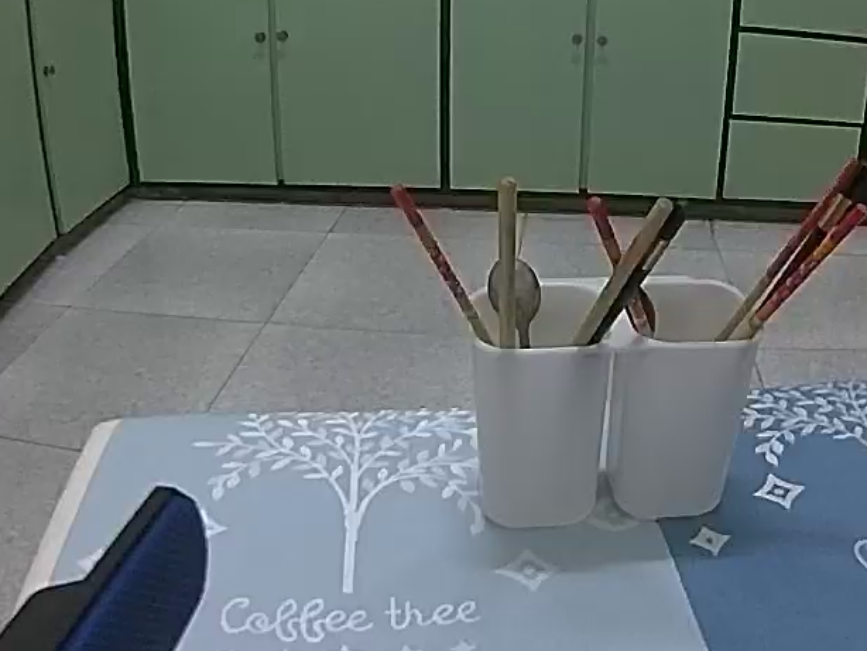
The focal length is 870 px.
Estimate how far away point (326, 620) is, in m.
0.396
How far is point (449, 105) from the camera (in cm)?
223.0
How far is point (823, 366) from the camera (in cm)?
163.0
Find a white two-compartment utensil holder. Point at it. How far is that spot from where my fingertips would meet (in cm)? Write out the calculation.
Where the fingertips would meet: at (550, 468), depth ≈ 13.1 cm
White two-compartment utensil holder: at (540, 400), depth ≈ 43.0 cm
Ahead = object depth − fingertip depth = 43.0 − 13.1 = 29.9 cm
Right of the fingertips ≈ -0.6 cm
Down from the fingertips ≈ 4.4 cm
Distance = √(ahead² + right² + down²) = √(29.9² + (-0.6)² + 4.4²) = 30.2 cm
